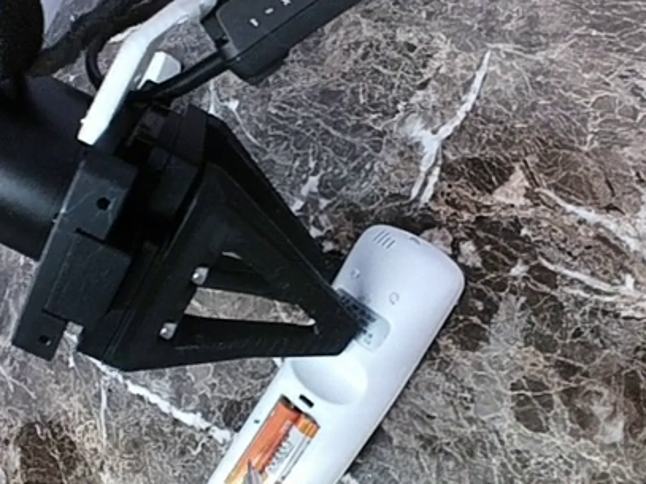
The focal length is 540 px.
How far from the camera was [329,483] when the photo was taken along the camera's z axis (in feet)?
0.609

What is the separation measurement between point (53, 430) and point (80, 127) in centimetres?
24.9

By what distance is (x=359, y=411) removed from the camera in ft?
0.603

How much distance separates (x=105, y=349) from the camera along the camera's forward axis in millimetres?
146

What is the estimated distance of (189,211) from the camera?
13.2cm

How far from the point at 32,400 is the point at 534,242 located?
0.331 metres

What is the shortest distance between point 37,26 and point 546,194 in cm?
16.8

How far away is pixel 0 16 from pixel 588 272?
186 millimetres

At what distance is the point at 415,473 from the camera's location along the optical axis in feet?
0.598

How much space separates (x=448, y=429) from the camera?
181 millimetres

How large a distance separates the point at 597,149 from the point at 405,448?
12.7 cm

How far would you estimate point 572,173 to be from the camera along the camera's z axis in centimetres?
18.0

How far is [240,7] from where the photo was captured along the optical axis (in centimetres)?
13.4

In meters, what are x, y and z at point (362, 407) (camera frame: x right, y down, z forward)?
(0.015, 0.057, 0.184)

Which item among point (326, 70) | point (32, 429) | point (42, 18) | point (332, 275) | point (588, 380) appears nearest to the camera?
point (42, 18)

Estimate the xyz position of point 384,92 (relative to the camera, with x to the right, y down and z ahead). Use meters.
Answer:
(0.028, -0.066, 0.234)

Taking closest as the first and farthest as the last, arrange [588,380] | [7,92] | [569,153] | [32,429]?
[7,92], [588,380], [569,153], [32,429]

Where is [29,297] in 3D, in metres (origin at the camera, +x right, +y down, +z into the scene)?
(-0.075, 0.014, 0.124)

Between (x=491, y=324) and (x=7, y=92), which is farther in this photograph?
(x=491, y=324)

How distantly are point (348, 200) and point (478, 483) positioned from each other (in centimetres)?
12.4

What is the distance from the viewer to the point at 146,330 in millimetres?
145

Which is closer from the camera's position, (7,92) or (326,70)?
(7,92)

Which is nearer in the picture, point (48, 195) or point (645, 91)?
point (48, 195)
